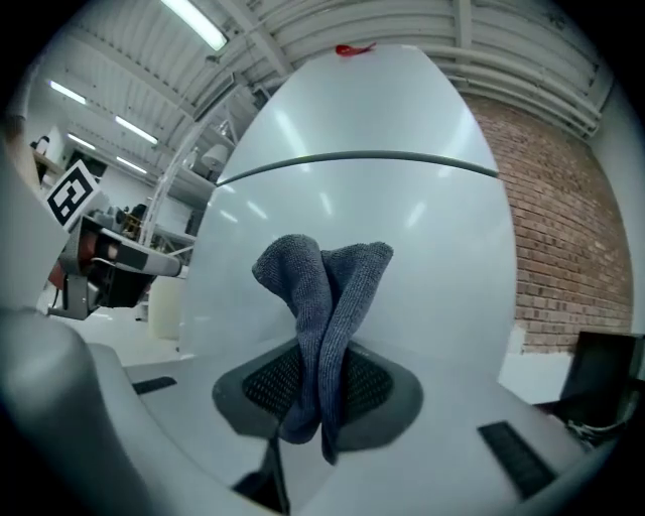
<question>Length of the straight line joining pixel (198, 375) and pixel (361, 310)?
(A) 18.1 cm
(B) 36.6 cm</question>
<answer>(B) 36.6 cm</answer>
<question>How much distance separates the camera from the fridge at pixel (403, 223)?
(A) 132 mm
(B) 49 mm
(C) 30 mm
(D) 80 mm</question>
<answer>(A) 132 mm</answer>
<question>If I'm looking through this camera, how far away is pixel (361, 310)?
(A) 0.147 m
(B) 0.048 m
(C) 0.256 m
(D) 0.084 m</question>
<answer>(D) 0.084 m</answer>
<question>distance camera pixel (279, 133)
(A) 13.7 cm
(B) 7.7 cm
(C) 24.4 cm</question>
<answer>(C) 24.4 cm</answer>
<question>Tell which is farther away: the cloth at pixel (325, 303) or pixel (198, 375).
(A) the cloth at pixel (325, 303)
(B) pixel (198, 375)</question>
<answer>(B) pixel (198, 375)</answer>
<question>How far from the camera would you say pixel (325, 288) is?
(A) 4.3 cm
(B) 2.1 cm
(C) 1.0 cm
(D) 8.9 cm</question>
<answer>(D) 8.9 cm</answer>
